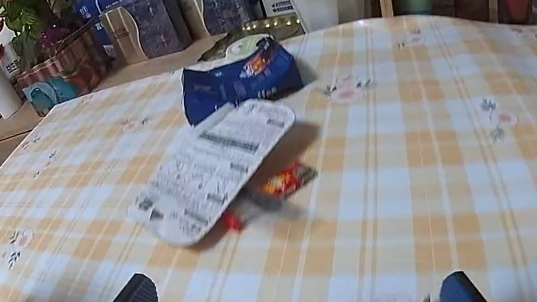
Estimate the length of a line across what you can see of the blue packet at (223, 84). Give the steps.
Physical size ≈ 14.1 cm
Opposite edges: (183, 99), (294, 59)
Size in pixels = √((294 - 183)² + (99 - 59)²) = 118 px
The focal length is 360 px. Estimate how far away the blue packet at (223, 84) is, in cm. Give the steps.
Distance = focal length · physical size / size in pixels = 360 · 14.1 / 118 = 43.0 cm
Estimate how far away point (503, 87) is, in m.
0.346
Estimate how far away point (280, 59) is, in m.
0.431
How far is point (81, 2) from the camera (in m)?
0.841
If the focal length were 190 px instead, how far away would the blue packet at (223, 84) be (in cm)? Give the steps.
Distance = focal length · physical size / size in pixels = 190 · 14.1 / 118 = 22.7 cm
